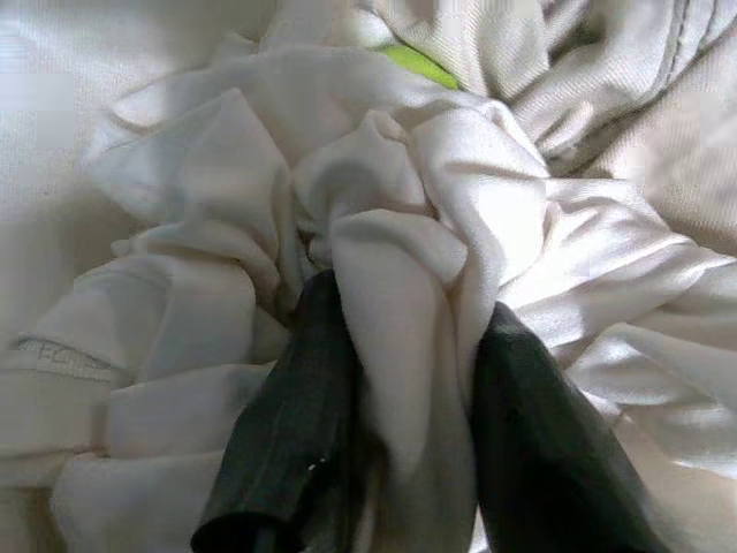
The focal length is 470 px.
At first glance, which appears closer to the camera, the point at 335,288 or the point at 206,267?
the point at 335,288

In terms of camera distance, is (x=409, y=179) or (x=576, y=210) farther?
(x=576, y=210)

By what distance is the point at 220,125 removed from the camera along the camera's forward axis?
0.326 ft

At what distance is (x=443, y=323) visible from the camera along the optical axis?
0.245 feet

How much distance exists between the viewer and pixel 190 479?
0.07 m

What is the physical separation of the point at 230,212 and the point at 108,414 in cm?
4.4

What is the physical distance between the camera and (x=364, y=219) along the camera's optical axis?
7.8 cm

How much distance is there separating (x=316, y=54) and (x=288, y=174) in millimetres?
27

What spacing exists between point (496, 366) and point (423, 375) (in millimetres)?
11

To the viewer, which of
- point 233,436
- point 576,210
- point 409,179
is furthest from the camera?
point 576,210

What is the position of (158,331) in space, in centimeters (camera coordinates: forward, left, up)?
(9.0, 4.0, -1.1)

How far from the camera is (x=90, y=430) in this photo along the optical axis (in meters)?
0.09

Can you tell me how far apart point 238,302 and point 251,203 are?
21mm

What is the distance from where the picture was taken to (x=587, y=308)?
9.8cm

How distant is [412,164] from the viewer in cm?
8.3

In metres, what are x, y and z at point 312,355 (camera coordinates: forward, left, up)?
(0.063, 0.008, -0.011)

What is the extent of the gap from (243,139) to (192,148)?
11 mm

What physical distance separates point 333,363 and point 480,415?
0.02 meters

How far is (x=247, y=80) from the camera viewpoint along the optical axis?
107mm

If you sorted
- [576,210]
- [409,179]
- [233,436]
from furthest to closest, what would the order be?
[576,210], [409,179], [233,436]

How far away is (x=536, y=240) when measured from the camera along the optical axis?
91mm

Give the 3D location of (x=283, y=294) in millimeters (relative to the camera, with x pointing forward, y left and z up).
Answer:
(86, 16, -4)

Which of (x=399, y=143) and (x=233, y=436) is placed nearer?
(x=233, y=436)
